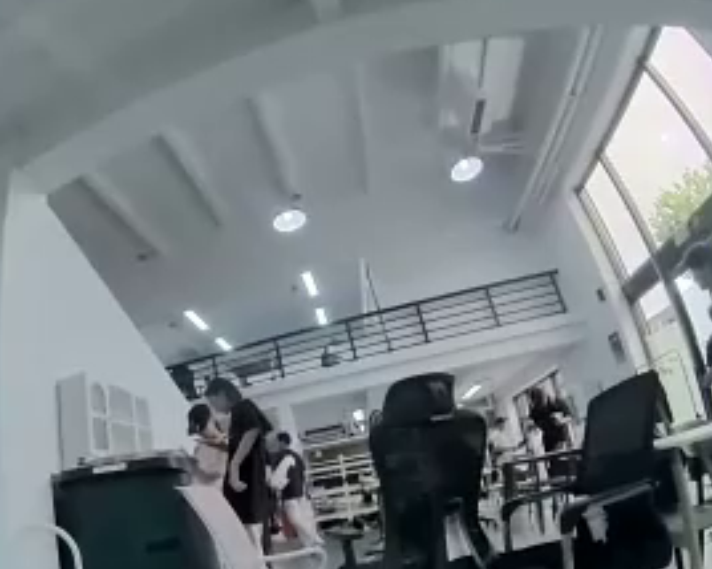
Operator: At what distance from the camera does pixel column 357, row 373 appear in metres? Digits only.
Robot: 6.37
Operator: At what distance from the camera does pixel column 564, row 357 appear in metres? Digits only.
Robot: 6.36
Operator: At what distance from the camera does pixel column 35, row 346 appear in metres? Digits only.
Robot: 1.19
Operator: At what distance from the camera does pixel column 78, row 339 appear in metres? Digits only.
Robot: 2.73
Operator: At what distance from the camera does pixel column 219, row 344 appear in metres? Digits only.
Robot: 6.72
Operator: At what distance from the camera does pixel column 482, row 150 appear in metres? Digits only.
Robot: 6.29
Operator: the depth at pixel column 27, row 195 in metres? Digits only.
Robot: 1.45
